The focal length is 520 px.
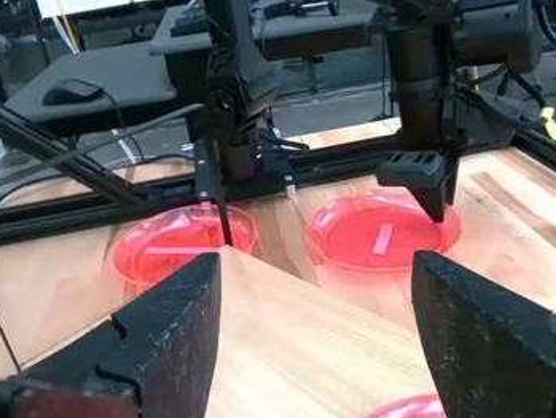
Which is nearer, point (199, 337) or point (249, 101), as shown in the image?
point (199, 337)

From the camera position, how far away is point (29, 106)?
0.942 meters

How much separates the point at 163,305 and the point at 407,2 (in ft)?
1.461

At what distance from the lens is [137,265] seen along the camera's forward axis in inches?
21.58

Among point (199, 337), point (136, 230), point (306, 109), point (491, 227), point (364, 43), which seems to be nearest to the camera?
point (199, 337)

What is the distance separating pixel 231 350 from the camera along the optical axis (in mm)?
369

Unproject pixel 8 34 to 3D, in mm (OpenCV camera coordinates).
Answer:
(-1671, -1082, 3127)

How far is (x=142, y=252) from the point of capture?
0.567 m

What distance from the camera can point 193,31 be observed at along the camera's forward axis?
950 millimetres

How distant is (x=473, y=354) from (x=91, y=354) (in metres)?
0.056

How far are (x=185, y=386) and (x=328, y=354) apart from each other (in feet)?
0.973

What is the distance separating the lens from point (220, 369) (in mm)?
354

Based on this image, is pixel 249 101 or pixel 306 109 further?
pixel 306 109

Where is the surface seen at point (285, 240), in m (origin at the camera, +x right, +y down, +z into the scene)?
(0.009, 0.033, 0.562)

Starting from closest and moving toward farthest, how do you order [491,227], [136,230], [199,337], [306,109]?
[199,337], [491,227], [136,230], [306,109]

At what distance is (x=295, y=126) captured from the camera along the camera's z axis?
10.229 ft

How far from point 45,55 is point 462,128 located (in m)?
3.284

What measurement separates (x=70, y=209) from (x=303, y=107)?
2859 millimetres

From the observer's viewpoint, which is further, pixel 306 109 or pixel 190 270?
pixel 306 109

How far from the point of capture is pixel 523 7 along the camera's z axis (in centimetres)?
43.1

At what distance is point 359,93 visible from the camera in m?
3.537

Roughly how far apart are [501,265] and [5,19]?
3.394 m

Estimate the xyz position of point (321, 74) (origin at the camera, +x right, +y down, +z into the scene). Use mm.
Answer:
(294, -923, 3520)
